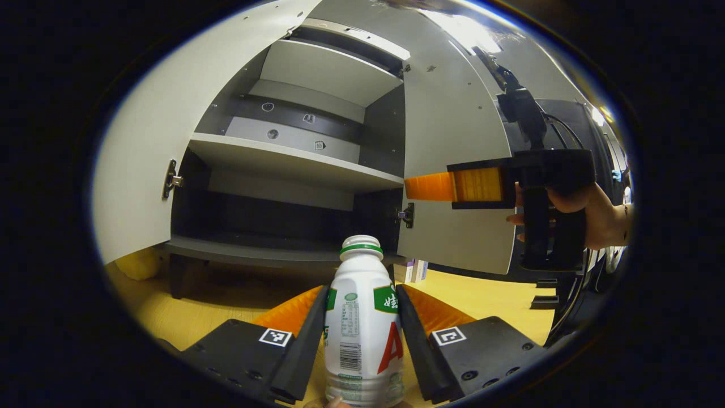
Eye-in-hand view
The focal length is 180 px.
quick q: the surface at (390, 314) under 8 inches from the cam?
Yes.
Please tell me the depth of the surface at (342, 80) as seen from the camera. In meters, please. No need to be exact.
0.49
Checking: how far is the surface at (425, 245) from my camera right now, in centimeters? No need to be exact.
32
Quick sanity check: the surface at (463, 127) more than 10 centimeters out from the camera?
Yes.
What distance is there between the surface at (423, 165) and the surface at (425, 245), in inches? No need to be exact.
7
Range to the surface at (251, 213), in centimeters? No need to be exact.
45
